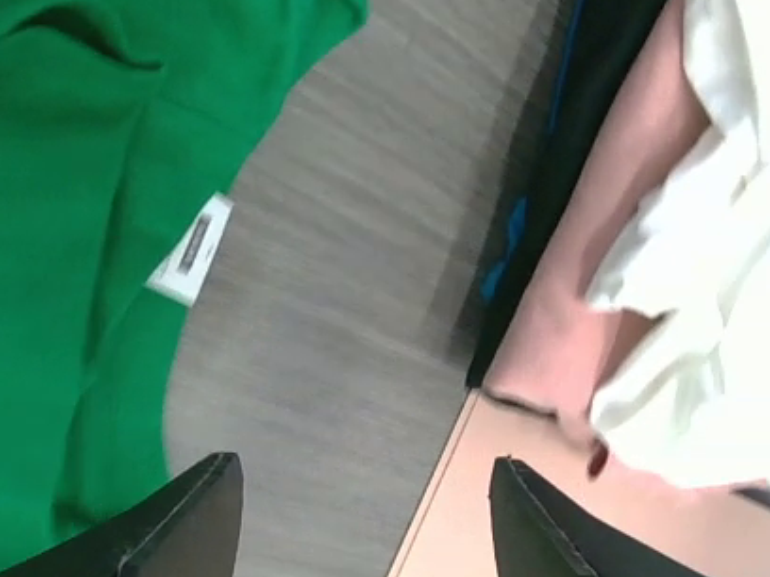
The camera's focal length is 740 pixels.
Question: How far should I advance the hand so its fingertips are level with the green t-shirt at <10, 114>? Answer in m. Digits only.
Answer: 0.073

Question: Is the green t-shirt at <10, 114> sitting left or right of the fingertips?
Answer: left

